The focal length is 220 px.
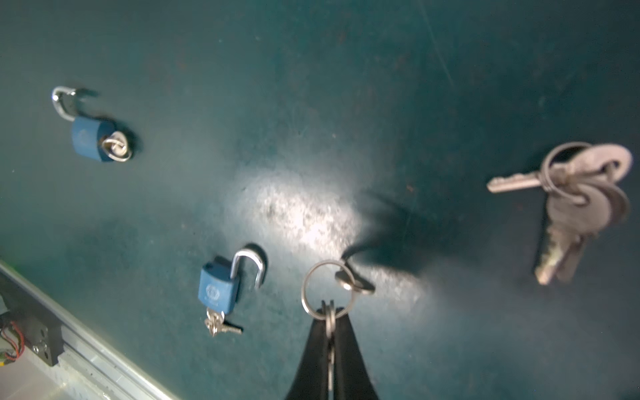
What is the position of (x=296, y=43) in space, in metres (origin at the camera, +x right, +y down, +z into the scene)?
(-0.016, -0.063, 0.102)

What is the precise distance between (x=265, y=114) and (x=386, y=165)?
0.07 metres

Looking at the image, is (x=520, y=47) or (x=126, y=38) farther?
(x=126, y=38)

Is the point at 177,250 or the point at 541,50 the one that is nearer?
the point at 541,50

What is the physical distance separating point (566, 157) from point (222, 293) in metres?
0.18

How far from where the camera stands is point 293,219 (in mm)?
124

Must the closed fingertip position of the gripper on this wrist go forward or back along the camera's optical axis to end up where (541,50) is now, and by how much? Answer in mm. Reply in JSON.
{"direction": "back", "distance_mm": 17}

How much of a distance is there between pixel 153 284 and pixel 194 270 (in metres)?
0.05

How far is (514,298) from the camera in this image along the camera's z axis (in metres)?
0.10

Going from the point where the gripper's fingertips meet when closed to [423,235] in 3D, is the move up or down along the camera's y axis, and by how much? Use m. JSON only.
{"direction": "up", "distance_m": 0.032}

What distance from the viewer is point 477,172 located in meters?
0.09

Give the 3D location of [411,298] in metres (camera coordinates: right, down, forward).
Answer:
(0.040, 0.050, 0.114)

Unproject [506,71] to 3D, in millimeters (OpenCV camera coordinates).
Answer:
(63, -41, 82)

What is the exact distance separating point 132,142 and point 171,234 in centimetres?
6.2

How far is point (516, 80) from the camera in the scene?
8.1 centimetres

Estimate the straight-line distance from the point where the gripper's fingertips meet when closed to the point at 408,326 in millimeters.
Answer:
49

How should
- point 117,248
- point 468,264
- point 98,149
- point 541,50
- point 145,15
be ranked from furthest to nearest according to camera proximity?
point 117,248, point 98,149, point 145,15, point 468,264, point 541,50

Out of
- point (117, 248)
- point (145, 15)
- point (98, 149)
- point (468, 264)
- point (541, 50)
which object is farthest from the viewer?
point (117, 248)

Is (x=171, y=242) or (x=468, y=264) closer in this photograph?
(x=468, y=264)

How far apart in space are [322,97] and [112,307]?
0.859 feet

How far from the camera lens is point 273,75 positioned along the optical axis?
10.8cm

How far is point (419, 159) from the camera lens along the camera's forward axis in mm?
97

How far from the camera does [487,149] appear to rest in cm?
8.9

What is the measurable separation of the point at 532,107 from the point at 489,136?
0.02m

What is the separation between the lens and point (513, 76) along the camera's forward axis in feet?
0.27

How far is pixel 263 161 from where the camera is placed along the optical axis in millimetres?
121

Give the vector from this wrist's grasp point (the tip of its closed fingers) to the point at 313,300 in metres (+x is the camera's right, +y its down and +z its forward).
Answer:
(-0.010, 0.009, 0.038)
